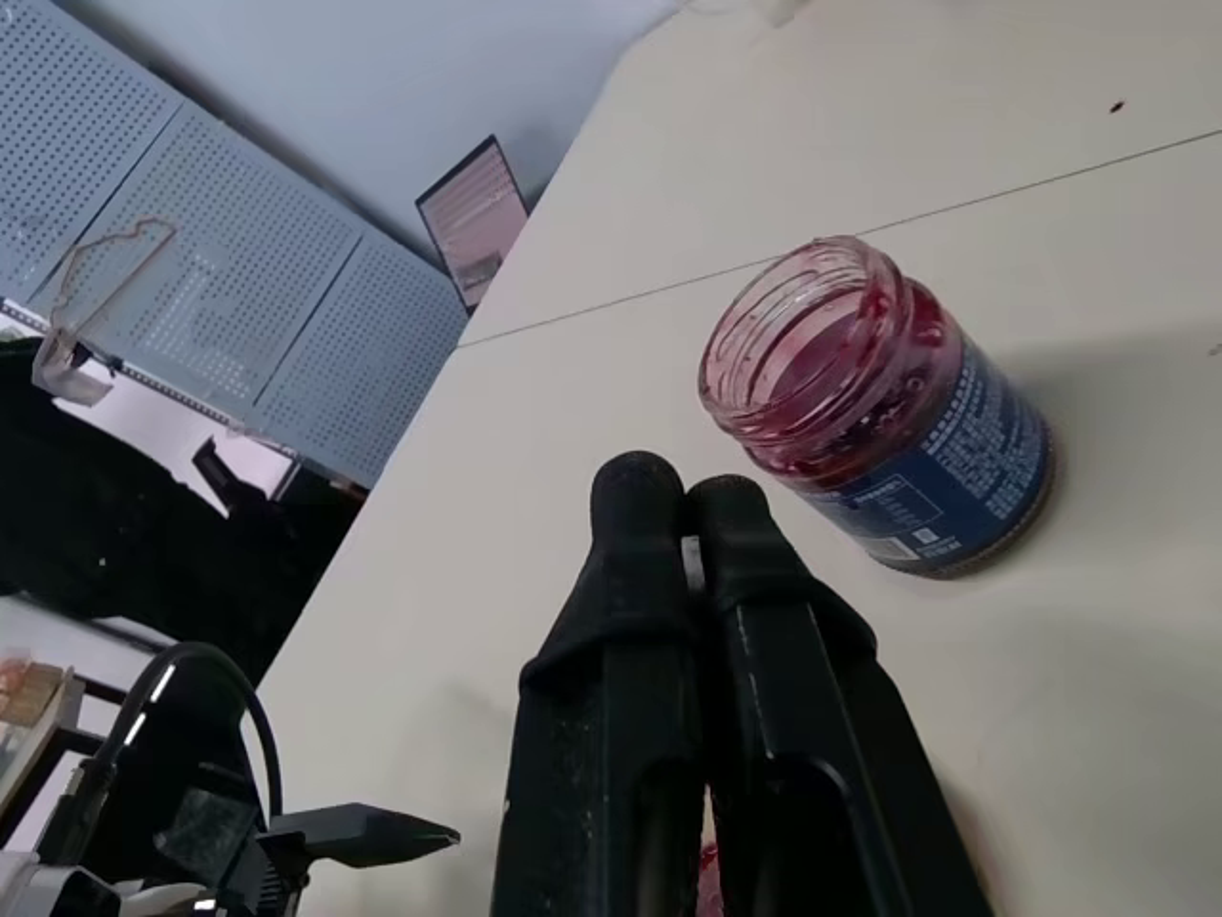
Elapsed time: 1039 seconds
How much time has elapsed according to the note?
The elapsed time is 1039 seconds.
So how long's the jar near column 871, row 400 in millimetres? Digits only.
92
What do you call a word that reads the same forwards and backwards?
A word that reads the same in both directions is called a palindrome.
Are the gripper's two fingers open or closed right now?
The gripper looks closed, with its two black fingers pressed together.
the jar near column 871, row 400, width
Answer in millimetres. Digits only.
52
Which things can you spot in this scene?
I can see a glass jar with a blue label, a pale tabletop, black gripper fingers, another robot gripper, pegboard panels and a laptop-like screen.
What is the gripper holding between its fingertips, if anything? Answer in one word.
Nothing
